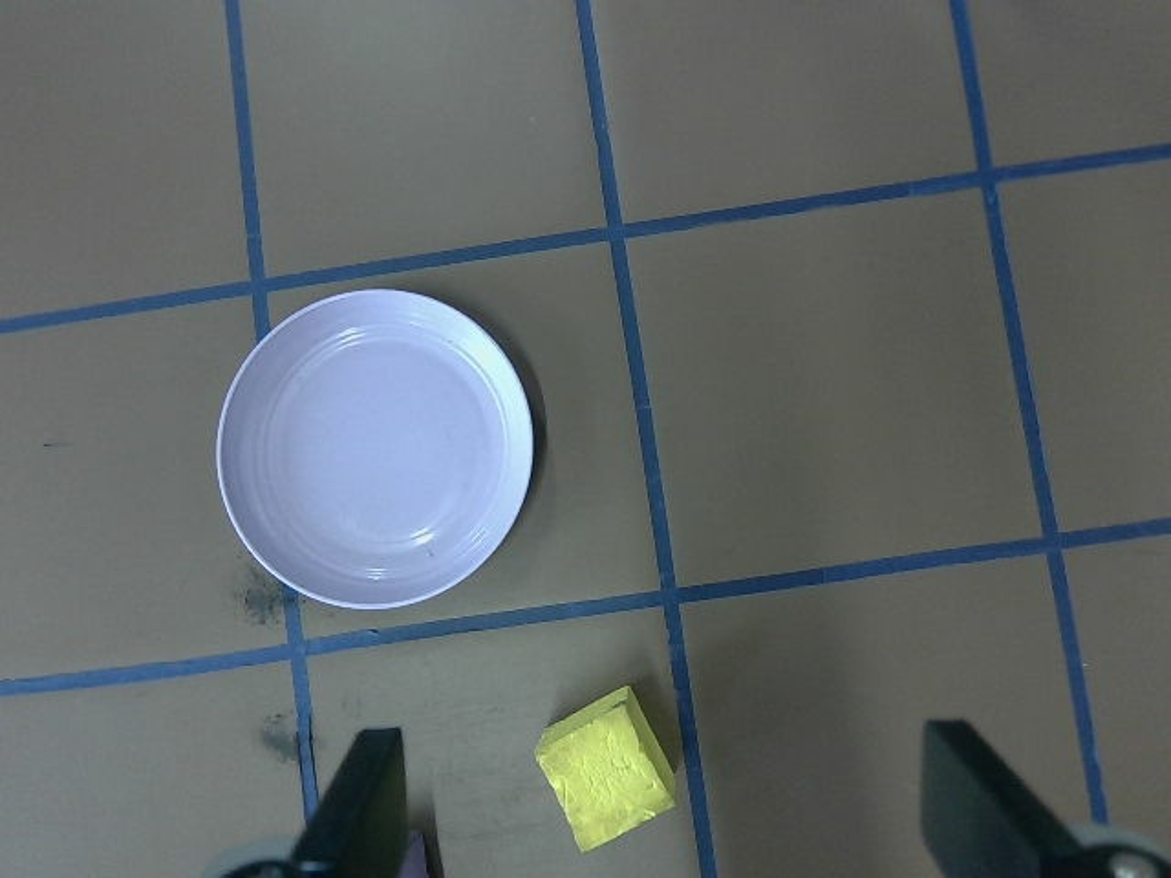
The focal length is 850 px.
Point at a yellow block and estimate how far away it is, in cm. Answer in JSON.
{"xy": [608, 767], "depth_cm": 46.9}
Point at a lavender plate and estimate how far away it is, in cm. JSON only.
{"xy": [374, 447], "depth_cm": 54.7}
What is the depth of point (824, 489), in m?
0.537
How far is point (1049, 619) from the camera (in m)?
0.523
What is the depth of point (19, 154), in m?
0.579
